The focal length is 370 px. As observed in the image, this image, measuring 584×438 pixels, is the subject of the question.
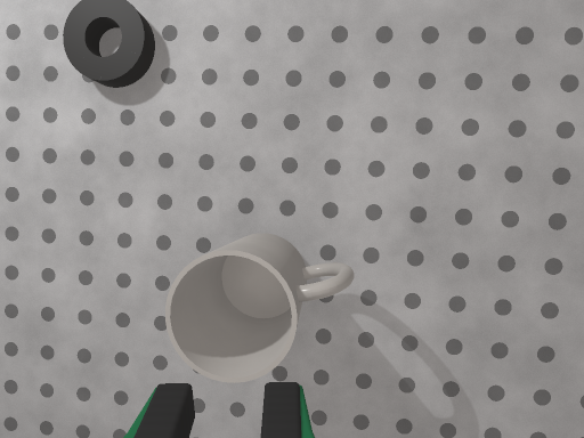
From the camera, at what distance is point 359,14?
29.7cm

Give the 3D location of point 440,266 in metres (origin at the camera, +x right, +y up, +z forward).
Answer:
(0.123, -0.039, 0.301)

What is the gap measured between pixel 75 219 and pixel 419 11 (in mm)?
342

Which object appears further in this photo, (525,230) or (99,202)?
(99,202)

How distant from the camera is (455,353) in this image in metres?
0.303

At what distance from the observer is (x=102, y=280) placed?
32.9 centimetres

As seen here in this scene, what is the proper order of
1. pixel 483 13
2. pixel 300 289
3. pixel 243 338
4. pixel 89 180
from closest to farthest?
1. pixel 300 289
2. pixel 243 338
3. pixel 483 13
4. pixel 89 180

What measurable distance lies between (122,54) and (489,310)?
1.200 feet

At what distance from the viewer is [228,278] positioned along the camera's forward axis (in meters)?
0.314

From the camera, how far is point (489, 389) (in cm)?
30.2

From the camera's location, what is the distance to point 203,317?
0.838 ft

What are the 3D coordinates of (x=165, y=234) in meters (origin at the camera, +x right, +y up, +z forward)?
(-0.111, -0.014, 0.321)

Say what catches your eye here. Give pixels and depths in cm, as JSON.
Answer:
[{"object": "mug", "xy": [244, 306], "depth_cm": 31.4}]

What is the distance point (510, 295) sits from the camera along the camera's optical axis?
0.974ft

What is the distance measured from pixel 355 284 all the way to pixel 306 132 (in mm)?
134

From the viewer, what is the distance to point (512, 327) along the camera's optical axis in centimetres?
29.8

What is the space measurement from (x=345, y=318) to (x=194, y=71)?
247mm

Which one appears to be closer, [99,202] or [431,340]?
[431,340]
